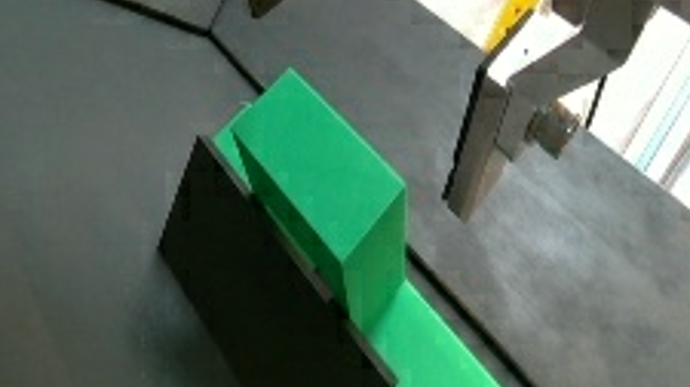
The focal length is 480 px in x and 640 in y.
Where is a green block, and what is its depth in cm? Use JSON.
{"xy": [338, 201], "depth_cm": 15.9}
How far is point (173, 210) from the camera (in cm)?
22.6
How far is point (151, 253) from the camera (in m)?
0.227
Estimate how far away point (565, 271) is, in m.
0.389
